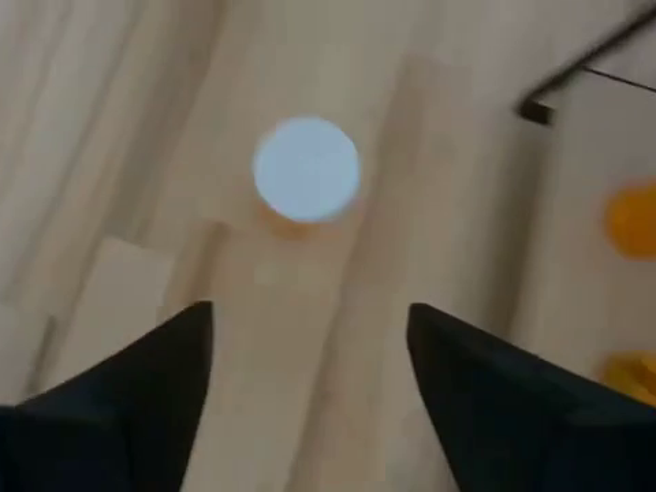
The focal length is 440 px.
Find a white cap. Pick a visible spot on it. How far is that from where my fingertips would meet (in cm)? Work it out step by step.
Where the fingertips would meet: at (320, 327), depth ≈ 11.0 cm
White cap: at (308, 166), depth ≈ 18.7 cm
Ahead = object depth − fingertip depth = 18.7 − 11.0 = 7.7 cm
Right of the fingertips ≈ 0.2 cm
Down from the fingertips ≈ -5.5 cm
Total distance = √(ahead² + right² + down²) = √(7.7² + 0.2² + (-5.5)²) = 9.5 cm
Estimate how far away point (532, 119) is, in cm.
27.7
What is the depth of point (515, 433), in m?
0.068
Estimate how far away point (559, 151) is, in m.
0.228
